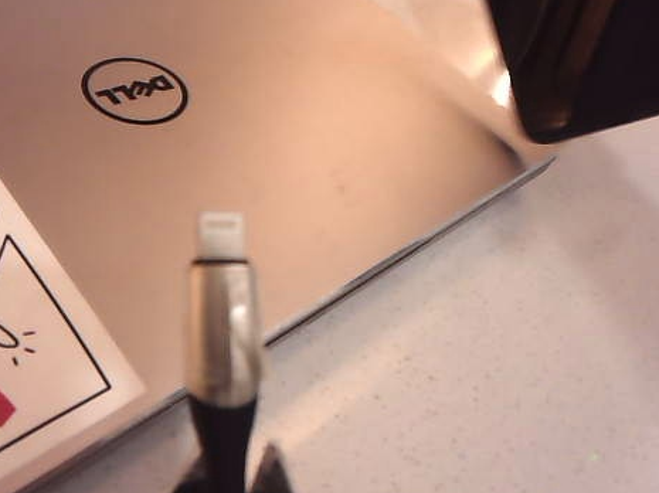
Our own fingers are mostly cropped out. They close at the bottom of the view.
- Want to know: the laptop lid @ [118, 98] or the phone @ [580, 4], nearer the gripper tips?
- the laptop lid
